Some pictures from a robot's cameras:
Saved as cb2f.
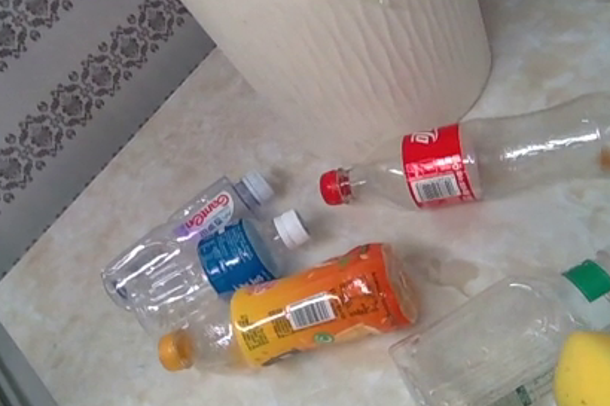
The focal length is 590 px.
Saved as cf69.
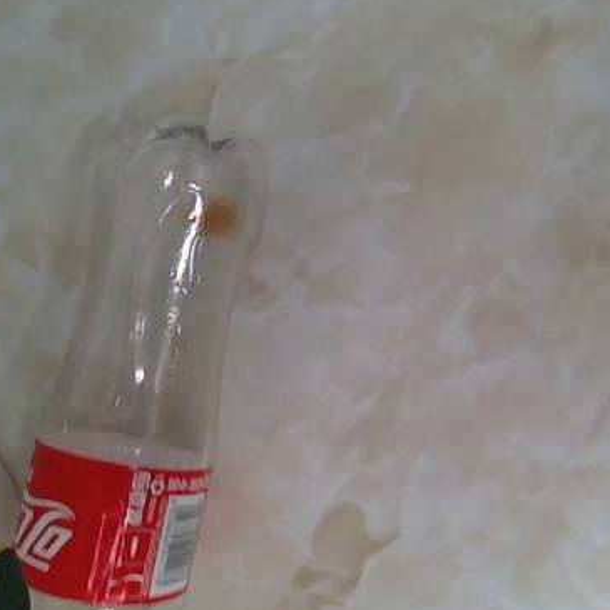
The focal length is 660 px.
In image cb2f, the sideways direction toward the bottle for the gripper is right.
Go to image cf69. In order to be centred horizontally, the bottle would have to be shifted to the right.
